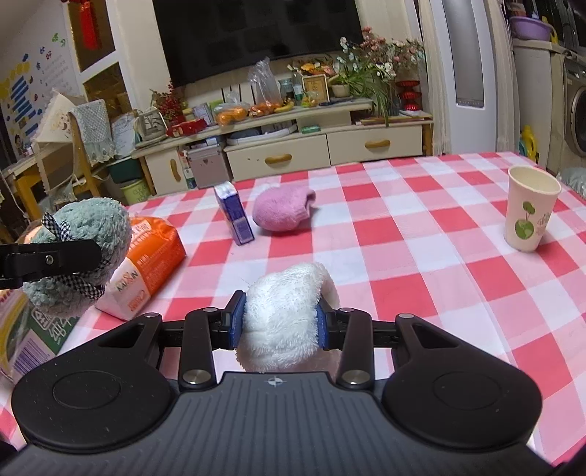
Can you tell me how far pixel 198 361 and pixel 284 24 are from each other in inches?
66.01

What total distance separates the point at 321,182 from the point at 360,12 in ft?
4.750

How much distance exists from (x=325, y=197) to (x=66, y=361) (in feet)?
1.287

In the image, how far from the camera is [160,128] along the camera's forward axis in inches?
59.12

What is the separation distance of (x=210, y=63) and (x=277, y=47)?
41.4cm

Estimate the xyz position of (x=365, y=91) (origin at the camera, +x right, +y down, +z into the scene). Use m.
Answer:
(0.467, -0.765, 1.314)

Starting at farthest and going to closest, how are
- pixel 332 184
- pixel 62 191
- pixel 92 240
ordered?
pixel 62 191 → pixel 332 184 → pixel 92 240

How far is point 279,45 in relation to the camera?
130.1 centimetres

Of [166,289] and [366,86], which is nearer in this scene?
[166,289]

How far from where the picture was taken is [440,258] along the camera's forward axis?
9.65 inches

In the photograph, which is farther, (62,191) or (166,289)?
(62,191)

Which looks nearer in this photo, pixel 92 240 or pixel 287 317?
pixel 287 317

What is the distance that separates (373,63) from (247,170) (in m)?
0.943

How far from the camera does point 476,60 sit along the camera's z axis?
0.871 m

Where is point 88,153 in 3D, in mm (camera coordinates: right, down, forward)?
(-1201, -471, 1316)

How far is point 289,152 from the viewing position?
1.392 meters

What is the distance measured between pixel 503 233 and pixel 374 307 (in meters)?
0.199

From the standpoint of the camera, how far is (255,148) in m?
1.393

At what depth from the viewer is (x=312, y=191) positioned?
0.352 m

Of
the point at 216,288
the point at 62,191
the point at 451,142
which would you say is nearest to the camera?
the point at 216,288

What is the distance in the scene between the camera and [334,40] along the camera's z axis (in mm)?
1256

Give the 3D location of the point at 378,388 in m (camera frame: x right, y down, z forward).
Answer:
(0.023, 0.037, 0.052)

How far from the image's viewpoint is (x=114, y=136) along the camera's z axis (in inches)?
63.21
